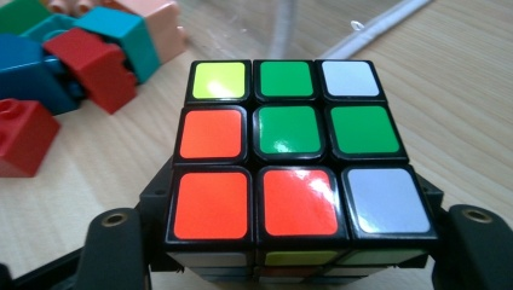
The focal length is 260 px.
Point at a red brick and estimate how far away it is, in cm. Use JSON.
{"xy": [21, 137], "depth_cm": 11.7}
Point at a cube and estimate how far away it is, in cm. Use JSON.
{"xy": [288, 145], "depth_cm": 6.6}
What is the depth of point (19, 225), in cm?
11.2
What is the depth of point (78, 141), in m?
0.135
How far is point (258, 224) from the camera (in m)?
0.055
